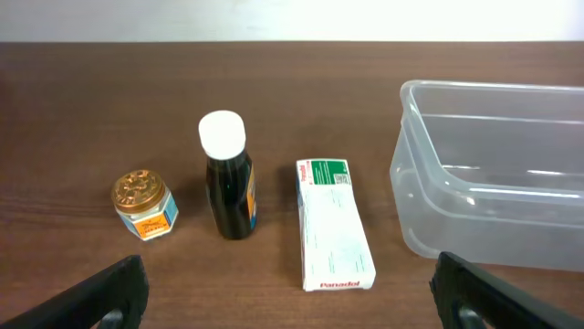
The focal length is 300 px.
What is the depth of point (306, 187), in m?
0.267
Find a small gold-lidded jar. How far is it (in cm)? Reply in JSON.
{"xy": [144, 205], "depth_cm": 22.9}
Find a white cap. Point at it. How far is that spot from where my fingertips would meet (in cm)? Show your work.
Where the fingertips would meet: at (290, 270), depth ≈ 9.5 cm
White cap: at (222, 129), depth ≈ 19.7 cm
Ahead = object depth − fingertip depth = 19.7 − 9.5 = 10.2 cm
Right of the fingertips ≈ -4.7 cm
Down from the fingertips ≈ -5.8 cm
Straight-line distance = √(ahead² + right² + down²) = √(10.2² + (-4.7)² + (-5.8)²) = 12.6 cm
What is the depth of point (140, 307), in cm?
9.2
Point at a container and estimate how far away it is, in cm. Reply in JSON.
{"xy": [487, 173], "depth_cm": 32.3}
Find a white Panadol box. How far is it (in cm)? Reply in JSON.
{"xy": [338, 260], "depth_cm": 22.0}
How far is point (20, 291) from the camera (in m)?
0.227
